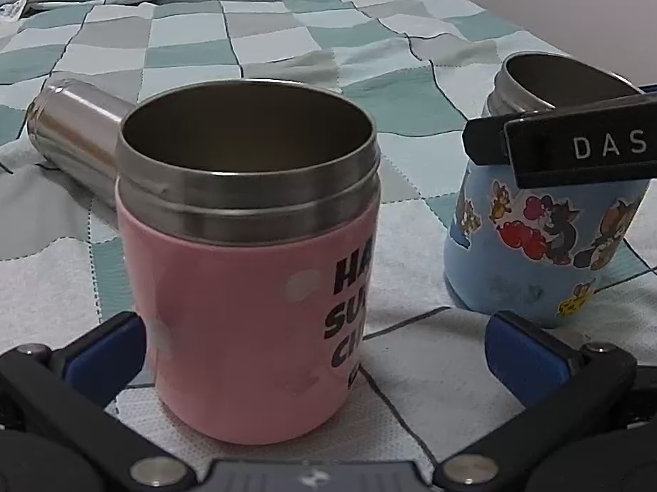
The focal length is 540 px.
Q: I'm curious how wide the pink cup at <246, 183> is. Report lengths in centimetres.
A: 7.1 centimetres
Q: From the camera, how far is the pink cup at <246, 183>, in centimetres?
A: Estimated at 12.3 centimetres.
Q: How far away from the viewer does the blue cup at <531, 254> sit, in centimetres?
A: It's 19.9 centimetres away.
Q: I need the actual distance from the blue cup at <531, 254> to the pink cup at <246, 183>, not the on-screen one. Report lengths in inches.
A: That's roughly 5.1 inches.
